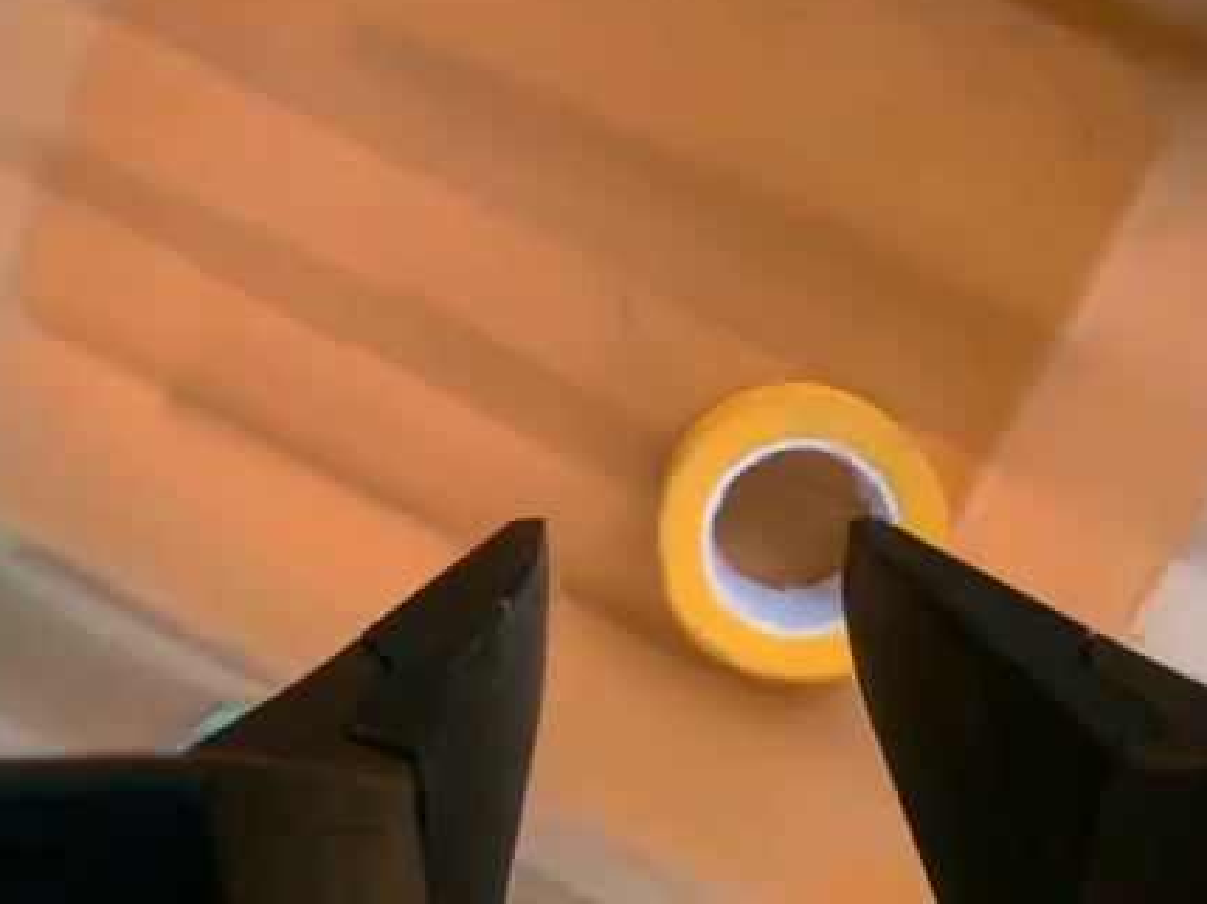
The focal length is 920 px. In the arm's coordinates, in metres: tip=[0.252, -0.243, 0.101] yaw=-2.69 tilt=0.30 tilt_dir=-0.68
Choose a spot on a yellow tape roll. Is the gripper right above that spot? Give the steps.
Yellow tape roll: pixel (797, 525)
Going straight down, the gripper lands at: (723, 454)
Offset right in the picture ≈ 0.017 m
Offset up in the picture ≈ -0.020 m
Picture right, in the arm's axes = (cos(yaw), sin(yaw)) = (cos(-2.69), sin(-2.69)) = (-0.900, -0.436)
Picture up, in the arm's axes = (-sin(yaw), cos(yaw)) = (0.436, -0.900)
Move = offset right * picture right + offset up * picture up = 0.017 * (-0.900, -0.436) + (-0.020) * (0.436, -0.900) = (-0.024, 0.011) m
New position = tip + move = (0.252, -0.243) + (-0.024, 0.011) = (0.228, -0.232) m
Distance to move = sqrt((-0.024)^2 + 0.011^2) = 0.026 m
Lined up (within 0.02 m)? 0.026 >= 0.02, so no
